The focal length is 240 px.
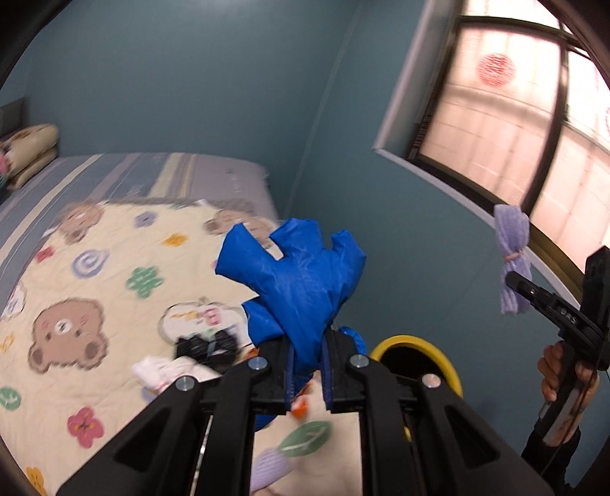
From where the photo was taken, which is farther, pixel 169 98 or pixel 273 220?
pixel 169 98

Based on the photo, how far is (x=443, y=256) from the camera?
24.33 inches

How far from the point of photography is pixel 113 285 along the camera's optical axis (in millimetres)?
404

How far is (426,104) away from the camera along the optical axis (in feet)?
2.621

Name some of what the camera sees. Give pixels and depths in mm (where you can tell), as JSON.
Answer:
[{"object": "purple net", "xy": [513, 244]}, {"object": "yellow-rimmed bin", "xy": [415, 339], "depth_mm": 518}, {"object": "bear-patterned quilt", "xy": [114, 289], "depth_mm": 400}, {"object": "white wrapper", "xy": [156, 372], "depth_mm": 293}, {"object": "crumpled blue plastic bag", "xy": [301, 274], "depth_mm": 104}, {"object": "window", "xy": [515, 134]}]

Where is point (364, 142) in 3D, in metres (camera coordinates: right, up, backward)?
(0.286, 0.558, -1.000)

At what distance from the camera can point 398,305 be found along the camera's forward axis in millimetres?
776

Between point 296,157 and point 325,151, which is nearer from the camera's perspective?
point 325,151

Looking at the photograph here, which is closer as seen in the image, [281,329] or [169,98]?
[281,329]

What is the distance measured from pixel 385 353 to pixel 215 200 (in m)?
0.771

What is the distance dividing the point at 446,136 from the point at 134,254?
1.188 m

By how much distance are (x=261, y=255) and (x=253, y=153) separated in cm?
166.9

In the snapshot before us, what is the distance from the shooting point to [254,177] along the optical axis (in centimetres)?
128.4

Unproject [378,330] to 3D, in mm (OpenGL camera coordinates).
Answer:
(286, -277, -859)

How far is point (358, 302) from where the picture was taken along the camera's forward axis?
3.279 ft

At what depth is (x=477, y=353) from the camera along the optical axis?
0.464m

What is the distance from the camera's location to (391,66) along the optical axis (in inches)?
30.71

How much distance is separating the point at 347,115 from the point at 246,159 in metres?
0.791
